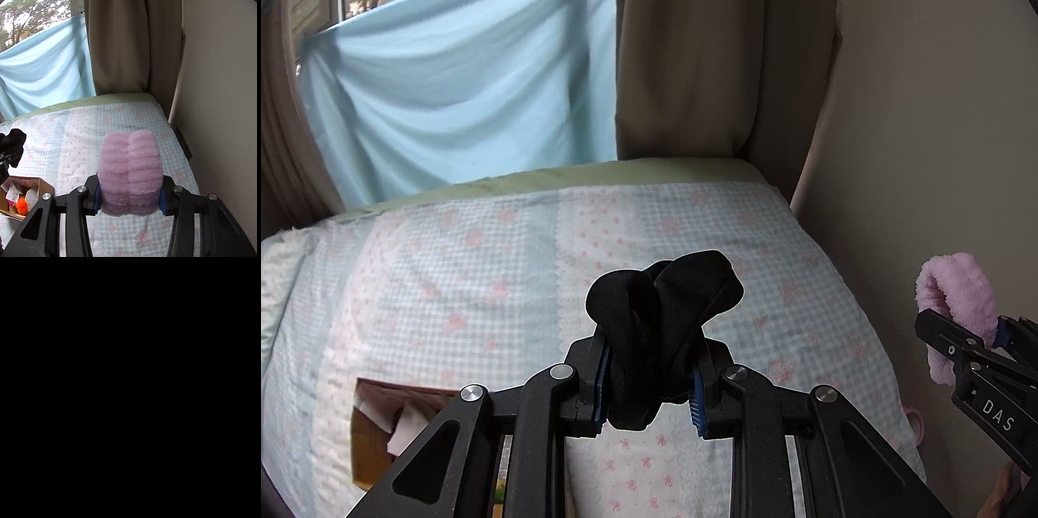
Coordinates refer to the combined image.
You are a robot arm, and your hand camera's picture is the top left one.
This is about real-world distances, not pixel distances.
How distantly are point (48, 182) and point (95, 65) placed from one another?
69.6cm

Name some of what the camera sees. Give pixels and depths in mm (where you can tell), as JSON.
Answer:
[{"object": "cardboard box", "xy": [43, 187], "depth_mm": 309}, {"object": "beige wall", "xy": [227, 98], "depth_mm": 355}, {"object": "fluffy pink band", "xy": [130, 172]}]

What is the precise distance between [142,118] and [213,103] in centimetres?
36.8

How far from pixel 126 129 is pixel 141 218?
0.394 meters

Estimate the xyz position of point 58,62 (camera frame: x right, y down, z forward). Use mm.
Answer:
(-561, -539, 753)

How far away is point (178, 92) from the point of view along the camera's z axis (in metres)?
0.746

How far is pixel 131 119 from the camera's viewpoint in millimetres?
624

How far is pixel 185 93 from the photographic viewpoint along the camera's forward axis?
65.9 cm

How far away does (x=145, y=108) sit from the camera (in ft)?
2.234

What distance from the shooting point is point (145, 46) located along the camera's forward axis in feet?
1.966

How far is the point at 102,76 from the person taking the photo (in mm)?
736

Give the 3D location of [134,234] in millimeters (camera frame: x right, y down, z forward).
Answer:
(18, 327, 269)

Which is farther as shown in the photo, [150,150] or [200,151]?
[200,151]

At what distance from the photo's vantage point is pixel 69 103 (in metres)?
0.767

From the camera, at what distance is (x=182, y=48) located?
56.3cm

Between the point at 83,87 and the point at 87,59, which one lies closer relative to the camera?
the point at 87,59

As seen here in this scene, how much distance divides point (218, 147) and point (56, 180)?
72.0 cm

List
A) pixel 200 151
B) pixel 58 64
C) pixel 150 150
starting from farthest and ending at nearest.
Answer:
pixel 58 64 > pixel 200 151 > pixel 150 150
